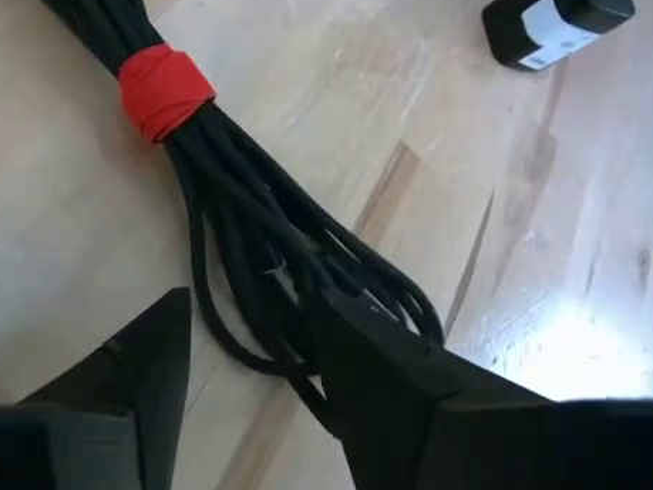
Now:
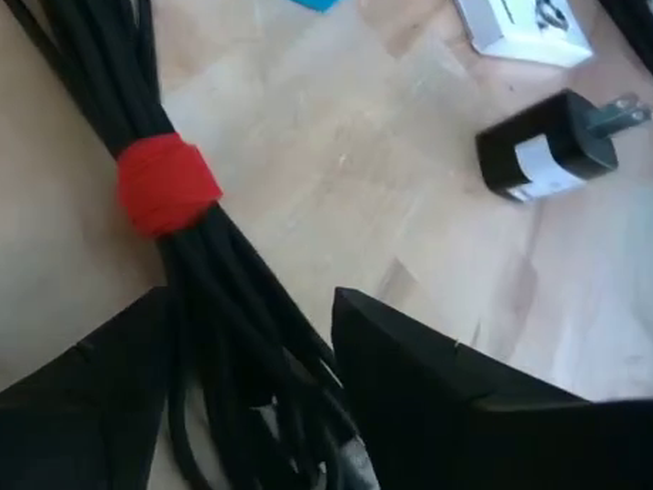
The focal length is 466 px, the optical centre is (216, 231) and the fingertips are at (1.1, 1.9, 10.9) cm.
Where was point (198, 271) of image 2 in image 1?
[201, 161]
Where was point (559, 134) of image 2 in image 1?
out of view
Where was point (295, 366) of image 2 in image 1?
[301, 237]
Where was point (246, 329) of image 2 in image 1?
[254, 210]
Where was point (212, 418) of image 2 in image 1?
[236, 288]
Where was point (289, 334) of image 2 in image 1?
[295, 216]
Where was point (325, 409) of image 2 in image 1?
[327, 270]
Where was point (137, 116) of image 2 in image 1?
[128, 33]
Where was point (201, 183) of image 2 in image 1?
[193, 83]
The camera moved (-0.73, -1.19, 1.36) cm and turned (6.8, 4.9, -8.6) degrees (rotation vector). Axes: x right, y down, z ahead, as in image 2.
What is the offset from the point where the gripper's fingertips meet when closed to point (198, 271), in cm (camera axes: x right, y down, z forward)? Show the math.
Match in image 1: (201, 161)
Lens distortion: small
Corrected for the turn = (201, 161) rotated by (-6.8, -4.9, 8.6) degrees = (168, 212)
Disparity in y = 212 - 271 = -59 px
Pixels from centre = 212 - 231 = -19 px
Depth = (focal length * move down - pixels from centre * move ahead) / disparity = (466 * (-1.19) - (-19) * 1.36) / (-59) = (-554.54 - (-25.84)) / (-59) = -528.7 / (-59) = 9.0 cm
Right of the camera = (x - centre x) * depth / focal length = (198 - 216) * 9.0 / 466 = -0.3 cm
Down from the camera = (y - centre y) * depth / focal length = (271 - 231) * 9.0 / 466 = 0.8 cm
From the fingertips = (right, down, depth) - fingertips = (-0.3, 0.8, 9.0) - (1.1, 1.9, 10.9) = (-1.4, -1.1, -1.9) cm
Between the fingers? maybe
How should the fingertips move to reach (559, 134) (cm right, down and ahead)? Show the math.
Match in image 1: out of view, so can't triangulate
Estimated depth ≈ 17.7 cm
Right of the camera ≈ 13.3 cm
Down from the camera ≈ -3.7 cm
From the fingertips = (right, down, depth) - fingertips = (13.3, -3.7, 17.7) - (1.1, 1.9, 10.9) = (12.2, -5.6, 6.8) cm
Between the fingers? no
